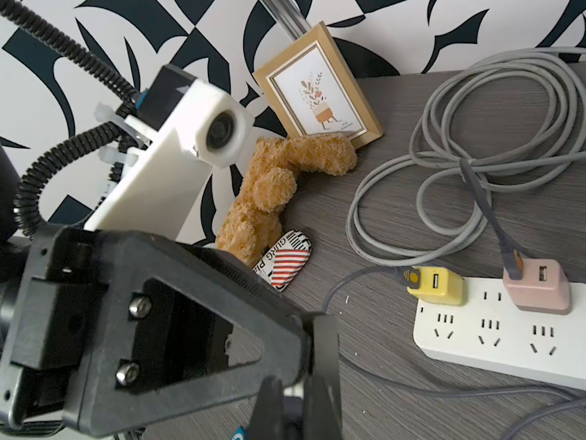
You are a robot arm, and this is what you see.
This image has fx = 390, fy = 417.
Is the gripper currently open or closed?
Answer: The gripper appears to be closed.
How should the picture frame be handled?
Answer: Grip it gently by its edges.
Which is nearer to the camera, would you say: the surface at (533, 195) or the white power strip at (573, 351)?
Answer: white power strip at (573, 351)
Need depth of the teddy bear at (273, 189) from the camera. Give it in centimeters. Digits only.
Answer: 59.1
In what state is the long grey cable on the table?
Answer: Loosely coiled
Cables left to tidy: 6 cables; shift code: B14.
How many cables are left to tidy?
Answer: There are 6 cables left to tidy.
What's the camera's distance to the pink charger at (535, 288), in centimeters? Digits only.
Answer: 31.0
